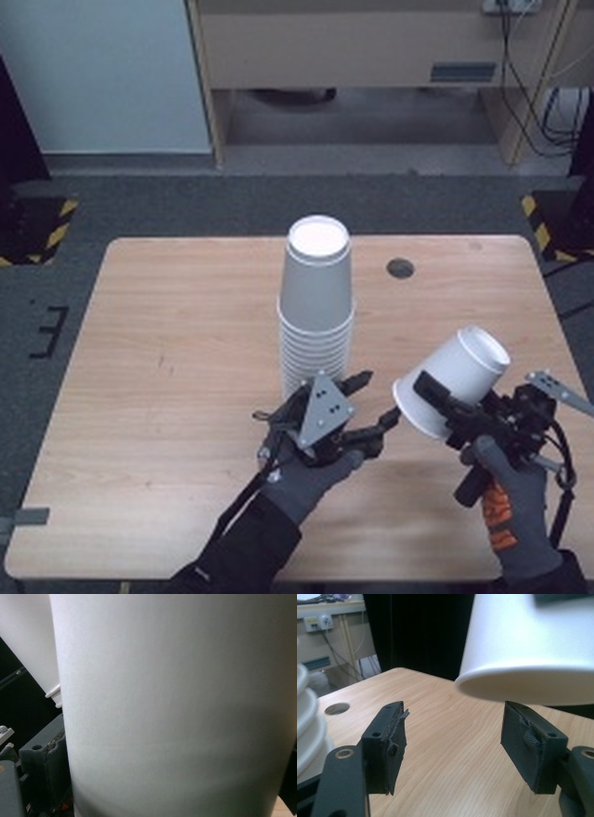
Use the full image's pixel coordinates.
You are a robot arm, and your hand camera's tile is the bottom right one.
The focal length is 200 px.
- Estimate the distance from the camera to the surface at (518, 753). Roughly is fine.
- 4 inches.
- Tell me how far into the scene the surface at (340, 669) sits, measured from the camera. Roughly is fine.
- 65 inches.
- Range to the held cup near (550, 645)? Roughly is fine.
- 3 inches.
- What's the depth of the surface at (450, 684) in this frame? Roughly is fine.
- 20 inches.
- Give the depth of the surface at (454, 789) relative to the camera. Roughly is fine.
- 10 inches.
- For this image, determine the depth of the surface at (535, 800). Roughly is fine.
- 9 inches.
- How far into the scene is the surface at (459, 709), counting from the camera? Roughly is fine.
- 16 inches.
